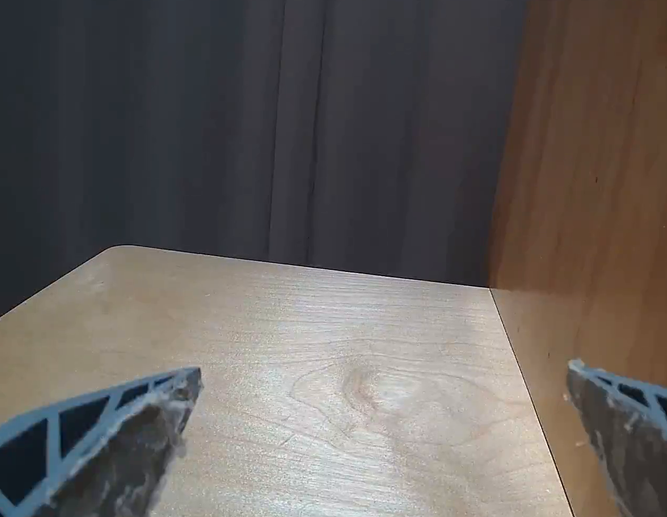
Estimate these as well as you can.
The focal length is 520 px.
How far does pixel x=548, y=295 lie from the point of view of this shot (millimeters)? 307mm.
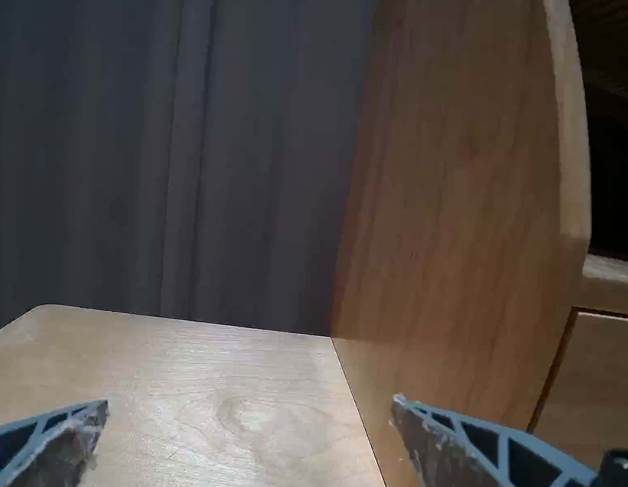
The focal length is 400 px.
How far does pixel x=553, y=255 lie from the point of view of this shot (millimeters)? 142mm.
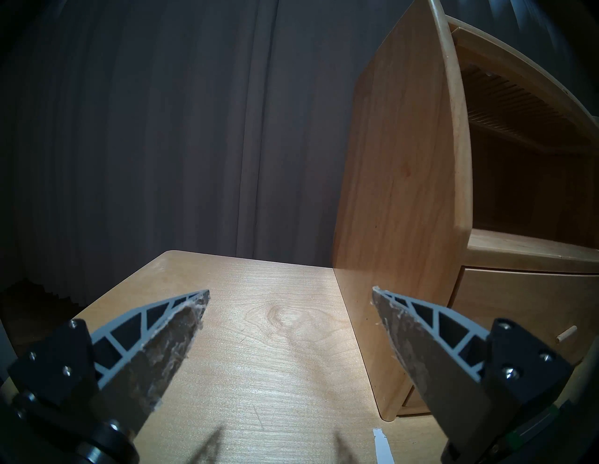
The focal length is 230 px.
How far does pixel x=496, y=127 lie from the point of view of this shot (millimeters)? 311mm.
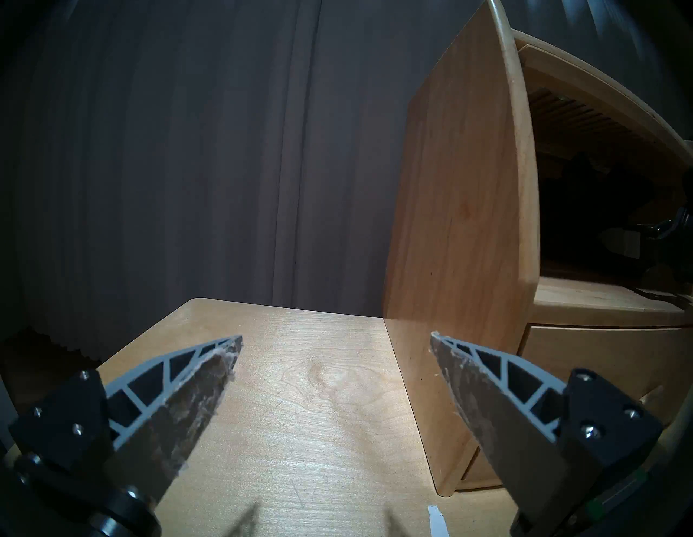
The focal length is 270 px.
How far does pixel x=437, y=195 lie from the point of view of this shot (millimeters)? 273mm.
